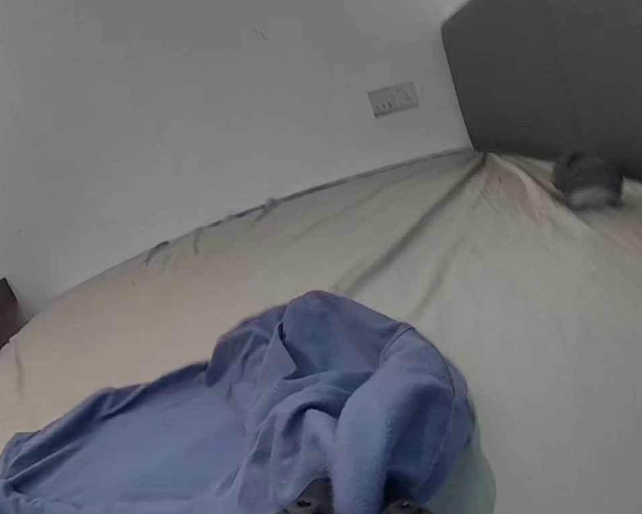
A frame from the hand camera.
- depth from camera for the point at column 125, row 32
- 126.2 centimetres
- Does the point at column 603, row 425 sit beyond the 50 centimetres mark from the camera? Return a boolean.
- false
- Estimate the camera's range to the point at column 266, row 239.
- 96.1 centimetres
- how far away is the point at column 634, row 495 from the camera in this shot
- 13.8 centimetres
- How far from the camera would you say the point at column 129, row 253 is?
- 155.6 centimetres
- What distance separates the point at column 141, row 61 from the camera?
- 130.6 centimetres
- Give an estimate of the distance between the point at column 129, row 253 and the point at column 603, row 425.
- 171.2 centimetres
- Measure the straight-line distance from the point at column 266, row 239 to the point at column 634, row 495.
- 89.9 centimetres
